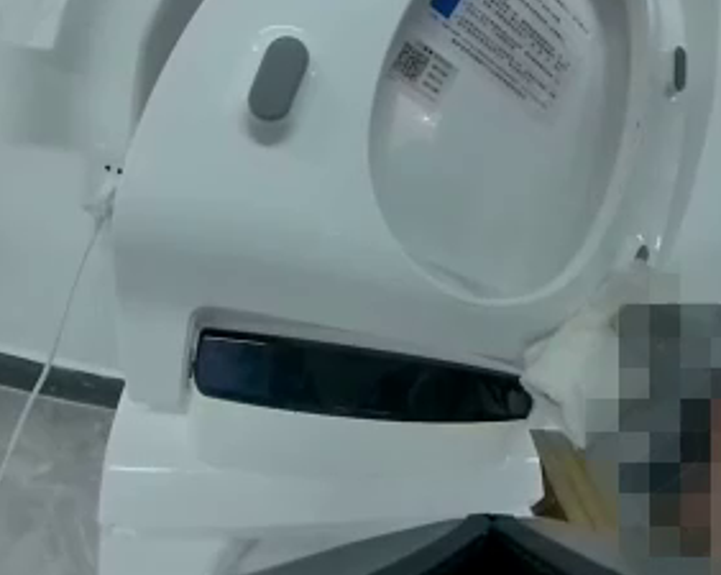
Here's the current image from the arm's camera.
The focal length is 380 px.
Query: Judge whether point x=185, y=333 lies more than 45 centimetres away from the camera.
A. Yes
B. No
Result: B.
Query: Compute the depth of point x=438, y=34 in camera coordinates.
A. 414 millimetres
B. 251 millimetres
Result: B.
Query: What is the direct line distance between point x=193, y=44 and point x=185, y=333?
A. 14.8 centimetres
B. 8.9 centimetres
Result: A.
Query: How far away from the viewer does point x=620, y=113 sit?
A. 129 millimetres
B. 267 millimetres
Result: B.
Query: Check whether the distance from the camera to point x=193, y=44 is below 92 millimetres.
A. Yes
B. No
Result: B.
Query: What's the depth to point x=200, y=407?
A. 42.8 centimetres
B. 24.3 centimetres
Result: B.
